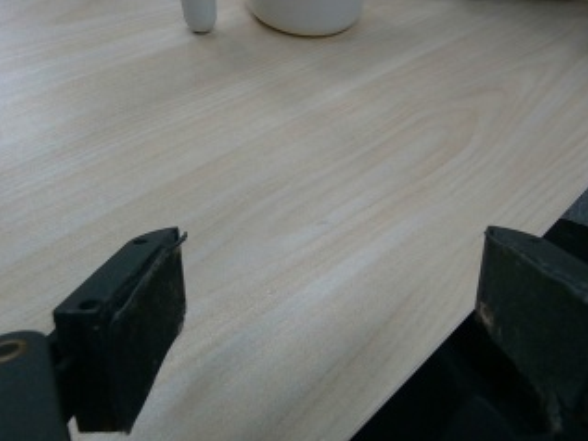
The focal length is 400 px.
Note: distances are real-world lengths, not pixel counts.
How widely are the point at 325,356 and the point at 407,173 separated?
0.09 metres

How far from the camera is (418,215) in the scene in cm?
15.9

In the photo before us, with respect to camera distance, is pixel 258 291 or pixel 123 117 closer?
pixel 258 291

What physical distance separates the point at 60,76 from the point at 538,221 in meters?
0.22

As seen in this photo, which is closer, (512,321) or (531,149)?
(512,321)

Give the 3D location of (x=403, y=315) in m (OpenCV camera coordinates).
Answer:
(0.036, 0.032, 0.133)

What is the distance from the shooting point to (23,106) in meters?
0.17

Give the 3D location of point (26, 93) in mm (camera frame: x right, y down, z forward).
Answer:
(-119, -57, 180)

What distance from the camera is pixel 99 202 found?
148mm

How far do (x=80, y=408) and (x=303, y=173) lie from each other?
0.387ft

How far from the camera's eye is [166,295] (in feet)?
0.29

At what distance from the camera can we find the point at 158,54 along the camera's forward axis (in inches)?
8.12

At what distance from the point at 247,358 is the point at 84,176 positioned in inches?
3.73

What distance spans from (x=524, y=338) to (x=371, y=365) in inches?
2.14

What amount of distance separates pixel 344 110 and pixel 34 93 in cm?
14.1

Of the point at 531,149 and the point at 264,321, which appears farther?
the point at 531,149

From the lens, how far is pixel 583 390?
6.2cm

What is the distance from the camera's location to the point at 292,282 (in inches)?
5.37

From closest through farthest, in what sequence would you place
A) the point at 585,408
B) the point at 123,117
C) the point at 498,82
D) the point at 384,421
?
1. the point at 585,408
2. the point at 384,421
3. the point at 123,117
4. the point at 498,82

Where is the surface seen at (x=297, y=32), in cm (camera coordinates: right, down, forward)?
(0.2, -10.5, 22.4)

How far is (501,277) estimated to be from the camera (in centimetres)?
8.4

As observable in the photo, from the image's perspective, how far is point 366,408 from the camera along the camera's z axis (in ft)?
0.38

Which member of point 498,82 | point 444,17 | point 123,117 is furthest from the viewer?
point 444,17
